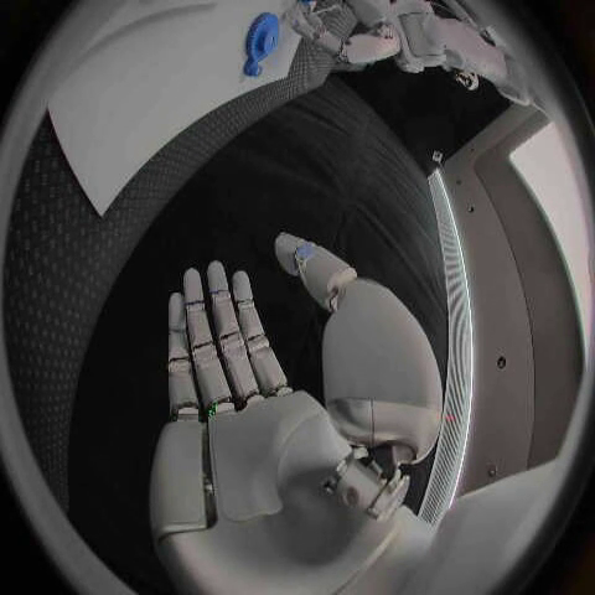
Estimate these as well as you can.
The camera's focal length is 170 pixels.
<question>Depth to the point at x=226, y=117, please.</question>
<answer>191 millimetres</answer>
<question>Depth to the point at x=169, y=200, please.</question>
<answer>192 millimetres</answer>
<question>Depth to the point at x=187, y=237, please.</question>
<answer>204 millimetres</answer>
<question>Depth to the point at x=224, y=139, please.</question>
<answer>230 millimetres</answer>
